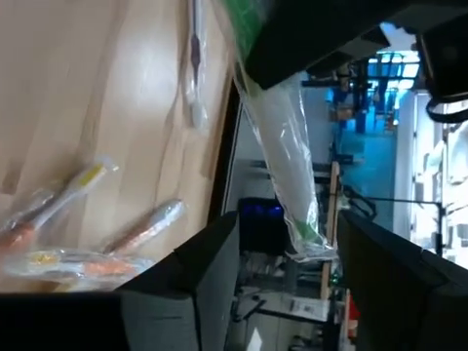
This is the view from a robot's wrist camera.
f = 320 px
**How do I reposition the tool tip sideways and up or down so it's aimed at the toothbrush located at (17, 239), in m?**
0.162 m left and 0.049 m down.

**What's the left-right and up-down distance between where the gripper is pointing and the plastic wrap located at (274, 106), in m?**
0.008 m left and 0.038 m up.

**Give me the range from the camera to the plastic wrap located at (274, 106). I need it in m.**
0.111 m.

**How far forward, along the gripper's axis, is the toothbrush located at (17, 239) from the tips of the jaws, in m?**
0.069 m.

